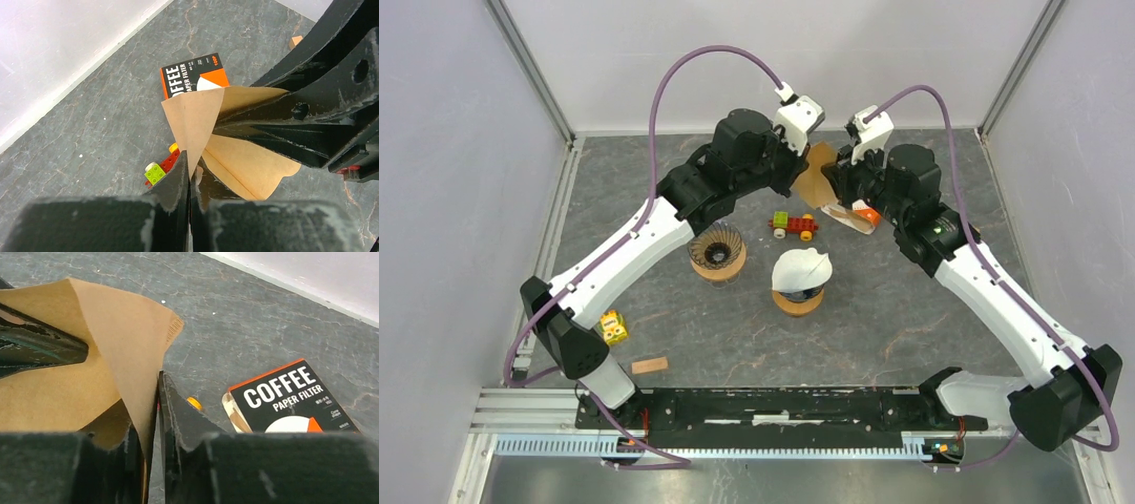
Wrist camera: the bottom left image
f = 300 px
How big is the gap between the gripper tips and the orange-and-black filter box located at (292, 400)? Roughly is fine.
324 mm
